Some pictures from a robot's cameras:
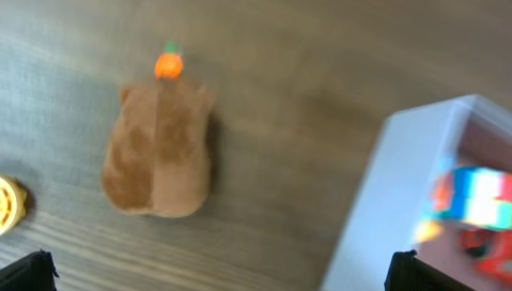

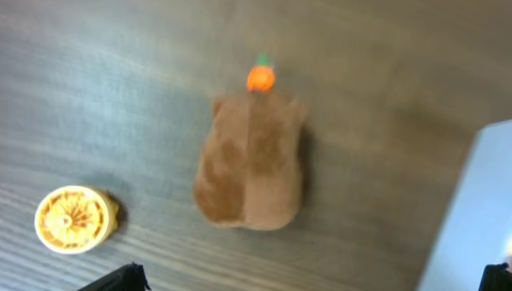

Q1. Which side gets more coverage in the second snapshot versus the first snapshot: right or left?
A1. left

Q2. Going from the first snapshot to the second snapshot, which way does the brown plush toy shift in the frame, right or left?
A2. right

